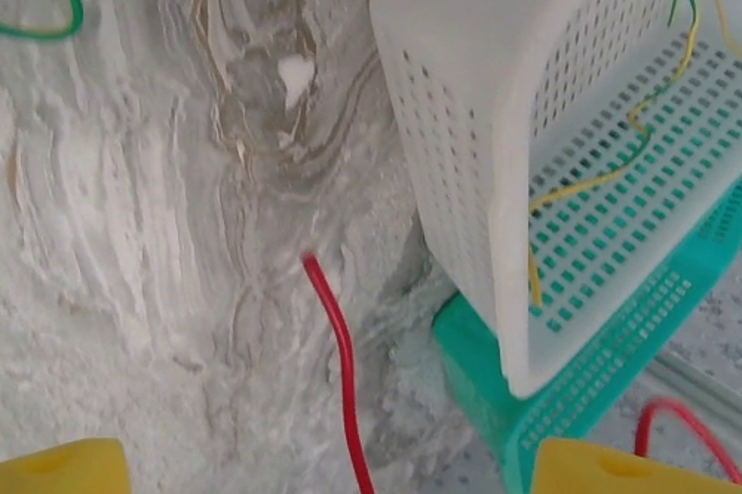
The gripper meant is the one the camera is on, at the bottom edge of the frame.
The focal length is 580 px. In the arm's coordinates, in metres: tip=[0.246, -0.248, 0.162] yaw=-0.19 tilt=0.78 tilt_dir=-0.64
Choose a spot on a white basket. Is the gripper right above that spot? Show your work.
White basket: at (524, 33)
Where the gripper would land: (3, 121)
Error right in the picture ≈ 0.101 m
Error up in the picture ≈ 0.030 m
Picture right, in the arm's axes = (cos(yaw), sin(yaw)) = (cos(-0.19), sin(-0.19)) = (0.982, -0.189)
Picture up, in the arm's axes = (-sin(yaw), cos(yaw)) = (0.189, 0.982)
Move = error right × picture right + error up × picture up = 0.101 × (0.982, -0.189) + 0.030 × (0.189, 0.982) = (0.105, 0.010) m
Target = tip + move = (0.246, -0.248) + (0.105, 0.010) = (0.351, -0.238) m
Length of the move = √(0.105² + 0.010²) = 0.105 m
Lined up (within 0.02 m)? 0.105 ≥ 0.02, so no
